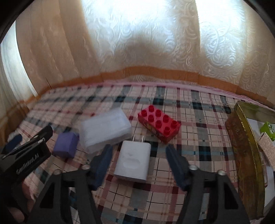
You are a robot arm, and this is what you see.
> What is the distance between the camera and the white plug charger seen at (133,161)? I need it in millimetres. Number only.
112
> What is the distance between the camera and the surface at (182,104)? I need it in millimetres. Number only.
201
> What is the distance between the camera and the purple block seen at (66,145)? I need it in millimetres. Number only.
130
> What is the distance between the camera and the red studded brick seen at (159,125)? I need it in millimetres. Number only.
144
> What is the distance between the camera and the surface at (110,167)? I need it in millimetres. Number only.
128
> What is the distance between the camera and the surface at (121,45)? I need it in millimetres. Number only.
228
